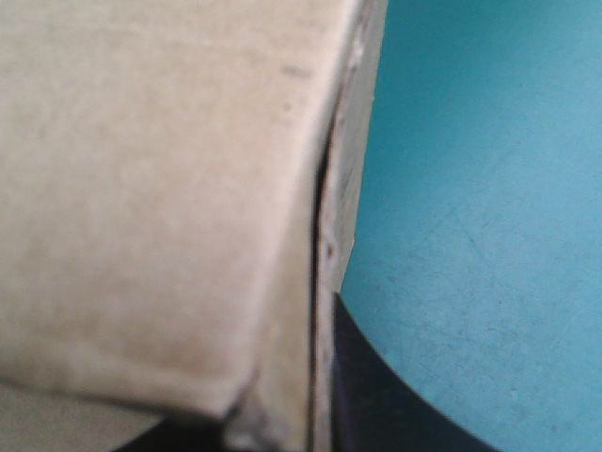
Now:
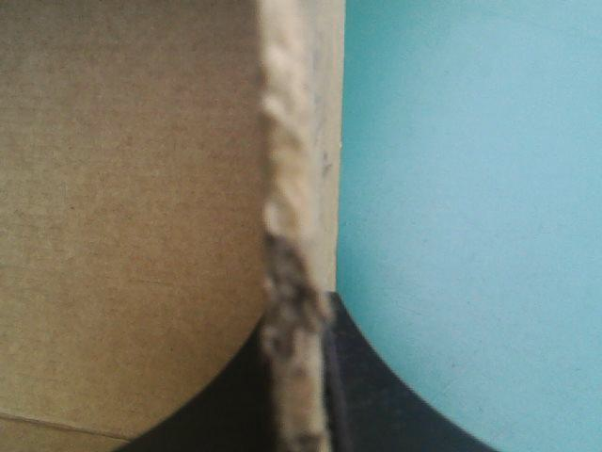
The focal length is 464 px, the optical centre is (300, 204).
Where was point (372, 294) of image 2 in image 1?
[527, 145]
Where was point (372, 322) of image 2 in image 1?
[523, 174]
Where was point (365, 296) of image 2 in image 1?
[518, 145]
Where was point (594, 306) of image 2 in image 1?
out of view
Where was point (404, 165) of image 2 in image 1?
[591, 18]
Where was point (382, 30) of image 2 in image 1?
out of view
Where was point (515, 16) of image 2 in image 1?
out of view
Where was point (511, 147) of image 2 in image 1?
out of view
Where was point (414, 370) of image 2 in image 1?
[571, 235]
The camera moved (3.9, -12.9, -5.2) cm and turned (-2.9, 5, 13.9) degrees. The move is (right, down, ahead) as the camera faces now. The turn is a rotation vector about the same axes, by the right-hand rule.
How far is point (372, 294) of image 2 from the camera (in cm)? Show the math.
Match in image 1: (527, 145)
Lens distortion: small
Corrected for the turn = (527, 145) rotated by (2.9, -5, -13.9) degrees = (458, 77)
Parallax in y = 77 − 294 = -217 px
Pixels from centre = 77 − 204 = -127 px
Depth = (focal length × move down − pixels from centre × move ahead) / parallax = (464 × (-12.9) − (-127) × (-5.2)) / (-217) = (-5985.6 − 660.4) / (-217) = -6646 / (-217) = 30.6 cm
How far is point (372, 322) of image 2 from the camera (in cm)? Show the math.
Match in image 1: (523, 174)
Lens distortion: small
Corrected for the turn = (523, 174) rotated by (2.9, -5, -13.9) degrees = (461, 106)
Parallax in y = 106 − 322 = -216 px
Pixels from centre = 106 − 204 = -98 px
Depth = (focal length × move down − pixels from centre × move ahead) / parallax = (464 × (-12.9) − (-98) × (-5.2)) / (-216) = (-5985.6 − 509.6) / (-216) = -6495.2 / (-216) = 30.1 cm
